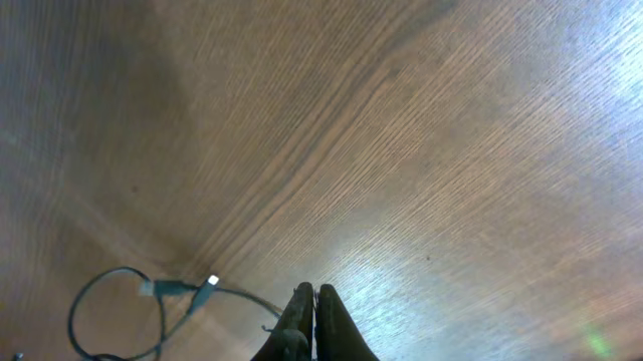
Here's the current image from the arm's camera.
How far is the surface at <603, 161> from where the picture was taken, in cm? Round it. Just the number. 19
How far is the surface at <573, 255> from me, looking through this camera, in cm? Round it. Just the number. 22
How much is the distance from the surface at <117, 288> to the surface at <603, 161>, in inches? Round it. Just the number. 18
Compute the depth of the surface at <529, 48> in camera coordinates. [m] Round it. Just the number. 0.17
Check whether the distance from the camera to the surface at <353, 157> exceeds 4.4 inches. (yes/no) yes
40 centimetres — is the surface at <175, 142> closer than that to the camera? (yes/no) yes
